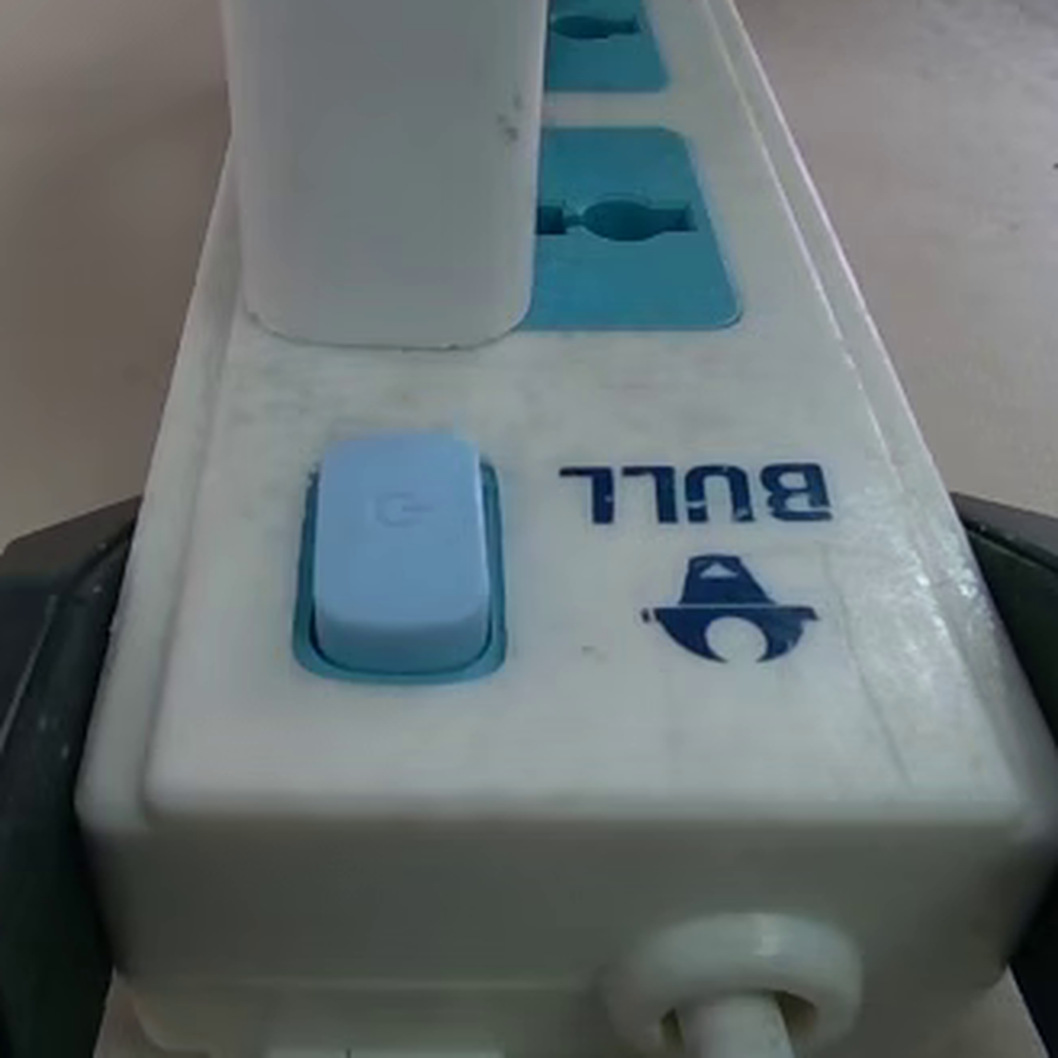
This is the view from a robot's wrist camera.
Can I get the width of the pale blue switch at x=397, y=551? Around 1.2 cm.
